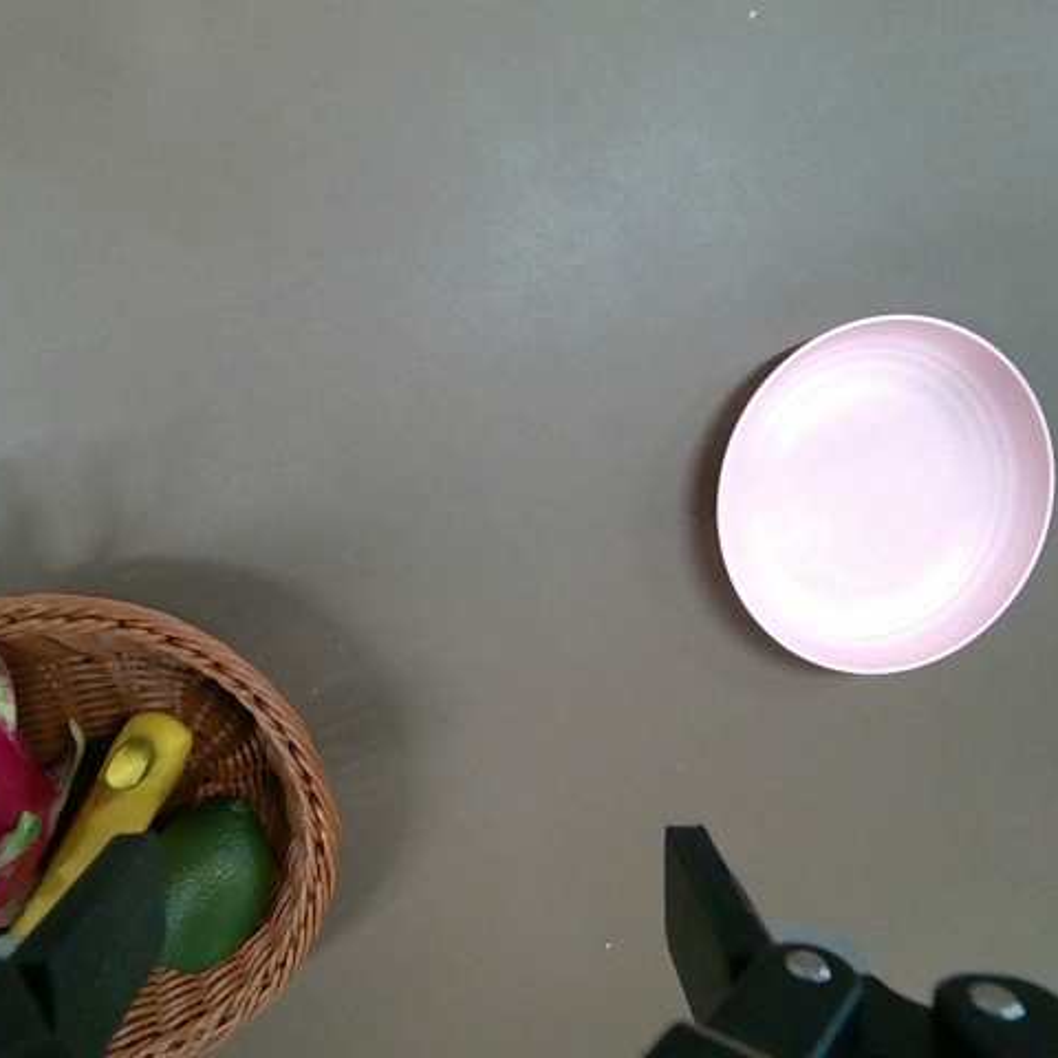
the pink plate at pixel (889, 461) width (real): 7.7 inches
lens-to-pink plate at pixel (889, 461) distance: 18.8 inches
